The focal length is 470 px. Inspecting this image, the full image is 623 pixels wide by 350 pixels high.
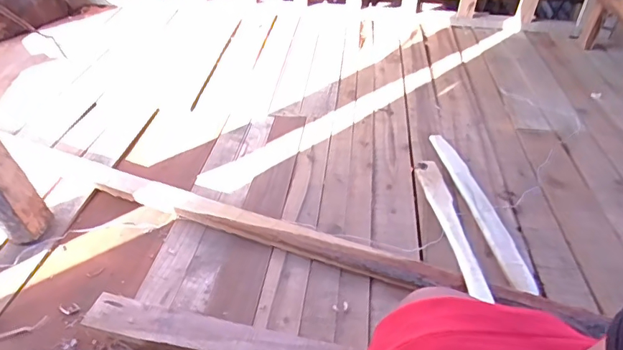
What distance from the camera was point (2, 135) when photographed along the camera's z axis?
109.6 cm

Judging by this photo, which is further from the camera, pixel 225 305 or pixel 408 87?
pixel 408 87

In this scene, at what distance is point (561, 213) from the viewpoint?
3.038 feet

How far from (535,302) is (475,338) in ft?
0.916

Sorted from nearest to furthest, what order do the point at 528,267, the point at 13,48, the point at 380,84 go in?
the point at 528,267, the point at 380,84, the point at 13,48

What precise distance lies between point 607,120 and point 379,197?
0.711 meters

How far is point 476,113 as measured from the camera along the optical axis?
3.989 feet

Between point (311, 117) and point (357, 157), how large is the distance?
20.9 cm

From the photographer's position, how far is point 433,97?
1301 millimetres

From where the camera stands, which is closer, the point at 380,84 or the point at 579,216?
the point at 579,216

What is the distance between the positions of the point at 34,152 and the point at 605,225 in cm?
120.7

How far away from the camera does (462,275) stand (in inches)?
29.26

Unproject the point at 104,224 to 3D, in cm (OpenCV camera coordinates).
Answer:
(-39.6, 9.5, 88.9)

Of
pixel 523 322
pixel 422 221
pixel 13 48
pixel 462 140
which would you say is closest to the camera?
pixel 523 322

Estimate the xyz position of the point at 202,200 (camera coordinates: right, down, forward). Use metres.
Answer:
(-0.211, 0.049, 0.896)

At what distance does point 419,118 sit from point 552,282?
1.741 feet

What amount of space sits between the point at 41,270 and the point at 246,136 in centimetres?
51.0

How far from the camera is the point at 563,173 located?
1023mm

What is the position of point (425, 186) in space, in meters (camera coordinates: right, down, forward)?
(0.232, 0.023, 0.944)

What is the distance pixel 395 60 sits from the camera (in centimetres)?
149.8

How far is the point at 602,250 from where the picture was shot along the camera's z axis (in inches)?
32.53

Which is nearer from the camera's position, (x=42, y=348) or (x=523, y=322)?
(x=523, y=322)

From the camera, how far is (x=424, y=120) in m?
1.169
